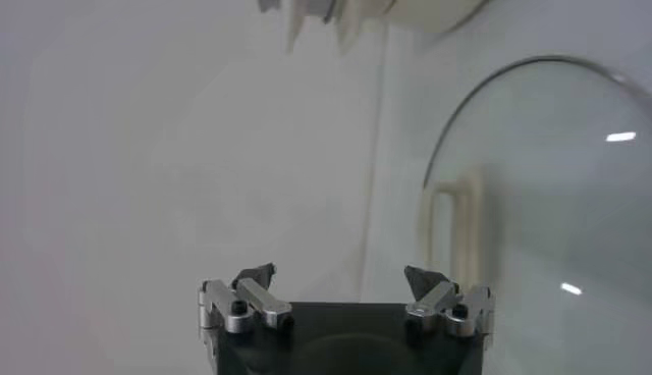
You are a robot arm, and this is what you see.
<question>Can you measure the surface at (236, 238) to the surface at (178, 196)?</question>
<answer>The distance is about 13.3 cm.</answer>
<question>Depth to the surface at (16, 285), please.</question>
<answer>Depth: 60.3 cm.</answer>
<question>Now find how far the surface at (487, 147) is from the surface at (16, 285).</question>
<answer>Looks like 80.0 cm.</answer>
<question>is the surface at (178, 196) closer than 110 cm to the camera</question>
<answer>Yes.</answer>
